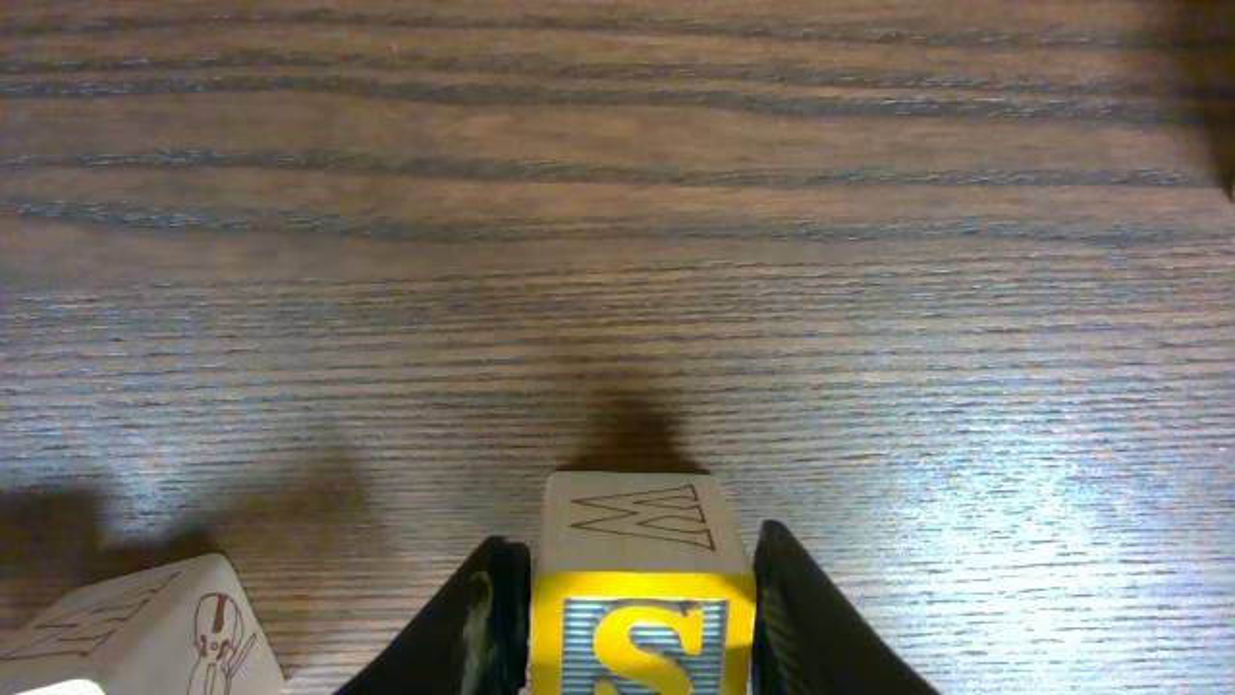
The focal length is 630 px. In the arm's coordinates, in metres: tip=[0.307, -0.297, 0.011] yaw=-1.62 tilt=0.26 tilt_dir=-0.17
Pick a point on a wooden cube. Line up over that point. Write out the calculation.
Wooden cube: at (645, 580)
Going straight down, the gripper lands at: (612, 569)
Error right in the picture ≈ 0.004 m
Error up in the picture ≈ 0.009 m
Picture right, in the arm's axes = (cos(yaw), sin(yaw)) = (cos(-1.62), sin(-1.62)) = (-0.049, -0.999)
Picture up, in the arm's axes = (-sin(yaw), cos(yaw)) = (0.999, -0.049)
Move = error right × picture right + error up × picture up = 0.004 × (-0.049, -0.999) + 0.009 × (0.999, -0.049) = (0.009, -0.004) m
Goal = tip + move = (0.307, -0.297) + (0.009, -0.004) = (0.316, -0.301) m
Length of the move = √(0.009² + (-0.004)²) = 0.010 m
Lined up already (within 0.02 m)? 0.010 < 0.02, so yes
